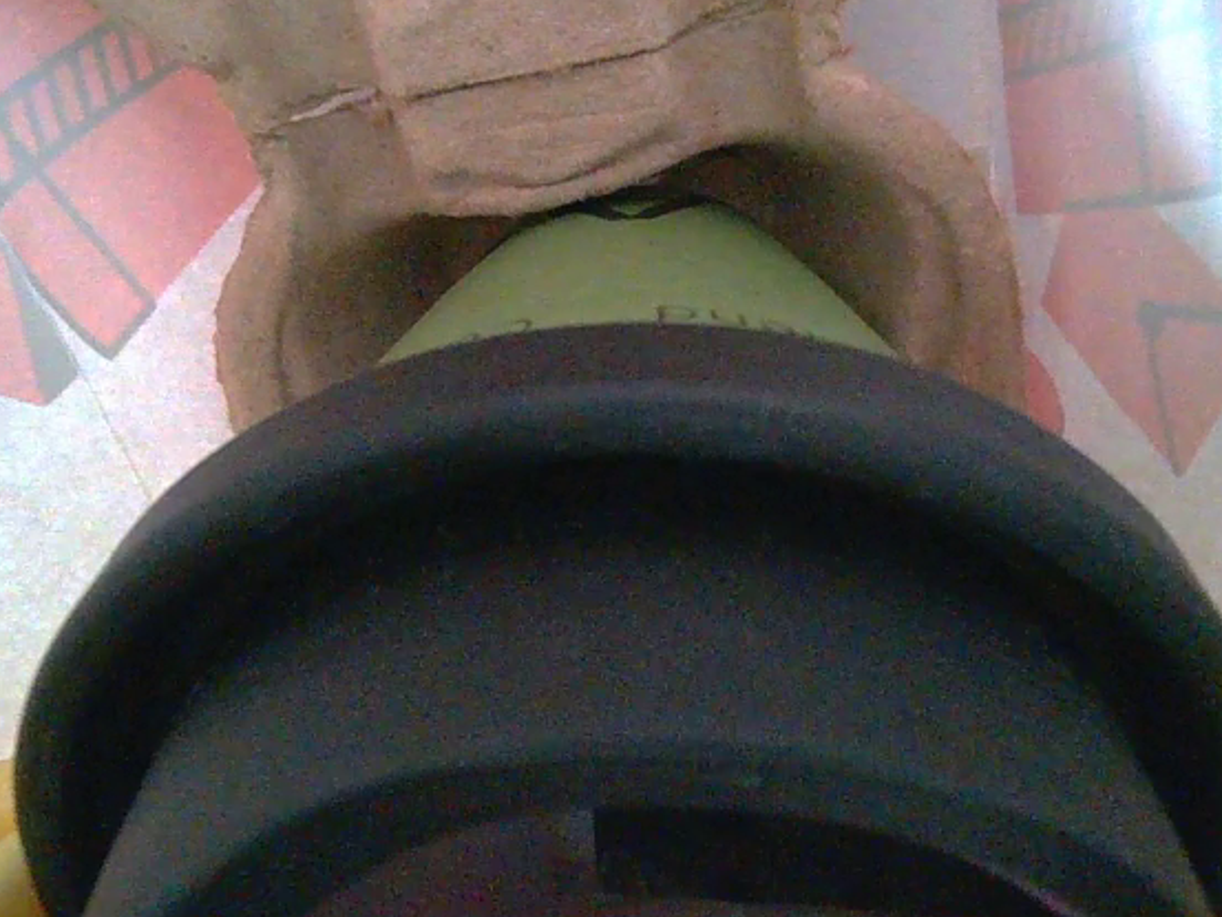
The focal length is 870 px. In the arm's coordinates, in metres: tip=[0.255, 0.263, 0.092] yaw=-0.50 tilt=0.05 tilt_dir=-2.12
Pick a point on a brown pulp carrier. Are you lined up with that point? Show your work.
Brown pulp carrier: at (575, 18)
Going straight down, the gripper lands at: (643, 409)
Error right in the image ≈ -0.008 m
Error up in the image ≈ 0.069 m
Image right, in the arm's axes = (cos(yaw), sin(yaw)) = (cos(-0.50), sin(-0.50)) = (0.878, -0.479)
Image up, in the arm's axes = (-sin(yaw), cos(yaw)) = (0.479, 0.878)
Move = error right * image right + error up * image up = -0.008 * (0.878, -0.479) + 0.069 * (0.479, 0.878) = (0.026, 0.064) m
Target = tip + move = (0.255, 0.263) + (0.026, 0.064) = (0.281, 0.327) m
Length of the move = sqrt(0.026^2 + 0.064^2) = 0.069 m
Lined up (within 0.02 m)? 0.069 >= 0.02, so no
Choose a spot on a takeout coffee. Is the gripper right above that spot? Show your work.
Takeout coffee: at (641, 297)
Going straight down, the gripper lands at: (643, 409)
Error right in the image ≈ 0.000 m
Error up in the image ≈ 0.049 m
Image right, in the arm's axes = (cos(yaw), sin(yaw)) = (cos(-0.50), sin(-0.50)) = (0.878, -0.479)
Image up, in the arm's axes = (-sin(yaw), cos(yaw)) = (0.479, 0.878)
Move = error right * image right + error up * image up = 0.000 * (0.878, -0.479) + 0.049 * (0.479, 0.878) = (0.023, 0.043) m
Target = tip + move = (0.255, 0.263) + (0.023, 0.043) = (0.278, 0.306) m
Length of the move = sqrt(0.023^2 + 0.043^2) = 0.049 m
Lined up (within 0.02 m)? 0.049 >= 0.02, so no
